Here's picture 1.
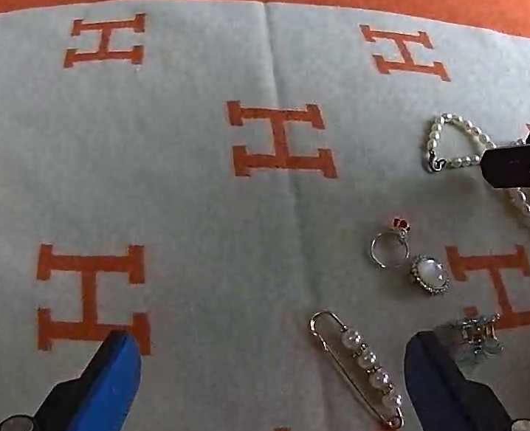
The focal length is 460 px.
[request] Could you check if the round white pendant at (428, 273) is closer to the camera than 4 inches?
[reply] No
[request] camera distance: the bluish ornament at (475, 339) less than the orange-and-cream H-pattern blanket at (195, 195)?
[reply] Yes
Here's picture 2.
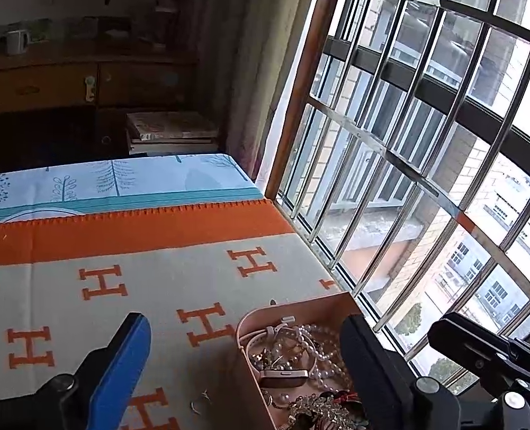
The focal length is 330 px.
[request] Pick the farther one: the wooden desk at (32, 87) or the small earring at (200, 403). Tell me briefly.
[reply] That would be the wooden desk.
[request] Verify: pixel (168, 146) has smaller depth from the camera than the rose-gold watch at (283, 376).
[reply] No
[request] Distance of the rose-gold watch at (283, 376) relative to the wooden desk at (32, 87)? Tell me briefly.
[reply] They're about 42.8 inches apart.
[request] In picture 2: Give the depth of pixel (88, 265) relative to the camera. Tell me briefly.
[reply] About 12.2 inches.
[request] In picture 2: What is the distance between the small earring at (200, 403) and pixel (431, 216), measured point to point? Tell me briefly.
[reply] About 23.7 inches, straight-line.
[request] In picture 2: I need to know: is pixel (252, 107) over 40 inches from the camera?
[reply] No
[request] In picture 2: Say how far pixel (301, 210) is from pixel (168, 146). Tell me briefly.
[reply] It's about 18.5 inches.
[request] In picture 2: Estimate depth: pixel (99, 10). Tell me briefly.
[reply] Approximately 44.2 inches.
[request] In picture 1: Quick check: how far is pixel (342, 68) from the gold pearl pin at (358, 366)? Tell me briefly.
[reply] Somewhere around 6.1 inches.
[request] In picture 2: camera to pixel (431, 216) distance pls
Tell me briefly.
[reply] Pixel (431, 216) sits about 25.2 inches away.
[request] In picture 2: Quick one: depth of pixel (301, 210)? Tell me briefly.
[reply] The camera is 42.0 inches from pixel (301, 210).
